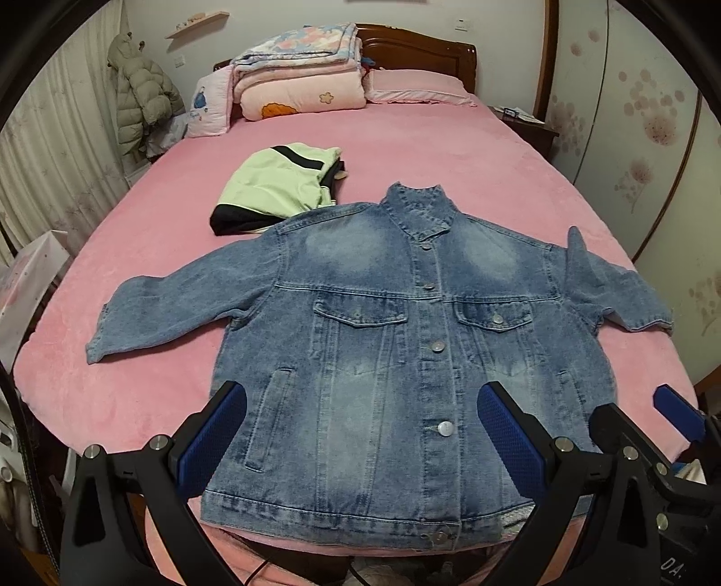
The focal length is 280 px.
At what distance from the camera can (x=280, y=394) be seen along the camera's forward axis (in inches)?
11.57

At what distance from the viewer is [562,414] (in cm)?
25.5

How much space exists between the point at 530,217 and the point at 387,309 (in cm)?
42.7

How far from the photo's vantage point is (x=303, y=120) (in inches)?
39.70

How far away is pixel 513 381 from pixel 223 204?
1.917ft

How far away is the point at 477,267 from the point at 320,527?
0.427 metres

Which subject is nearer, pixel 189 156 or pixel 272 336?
pixel 272 336

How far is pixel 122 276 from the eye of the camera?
1.545 ft

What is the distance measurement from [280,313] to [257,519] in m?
0.265

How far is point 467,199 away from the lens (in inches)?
21.88

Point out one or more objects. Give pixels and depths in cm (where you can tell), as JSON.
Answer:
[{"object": "puffy coat", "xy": [139, 99]}, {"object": "blue denim jacket", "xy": [405, 342], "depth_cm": 34.1}, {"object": "pink bed", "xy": [450, 162], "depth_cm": 67.7}]

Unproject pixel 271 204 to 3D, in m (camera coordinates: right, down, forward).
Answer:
(-0.171, -0.200, 0.505)

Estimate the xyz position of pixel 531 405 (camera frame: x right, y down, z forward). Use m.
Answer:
(0.207, 0.119, 0.270)

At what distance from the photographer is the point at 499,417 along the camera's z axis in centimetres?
8.7

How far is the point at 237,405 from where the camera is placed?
100mm

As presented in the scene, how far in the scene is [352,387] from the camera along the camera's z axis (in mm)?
297

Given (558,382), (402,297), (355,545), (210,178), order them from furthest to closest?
(210,178) > (402,297) > (558,382) > (355,545)

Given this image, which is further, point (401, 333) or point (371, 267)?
point (371, 267)
